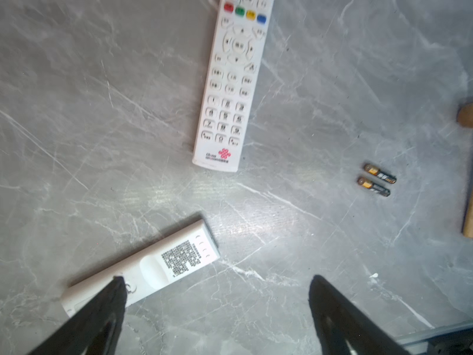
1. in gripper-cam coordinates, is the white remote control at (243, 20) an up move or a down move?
Up
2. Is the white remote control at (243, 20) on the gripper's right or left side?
Right
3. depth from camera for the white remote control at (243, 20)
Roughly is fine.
18 centimeters
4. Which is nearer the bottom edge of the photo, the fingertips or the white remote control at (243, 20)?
The fingertips
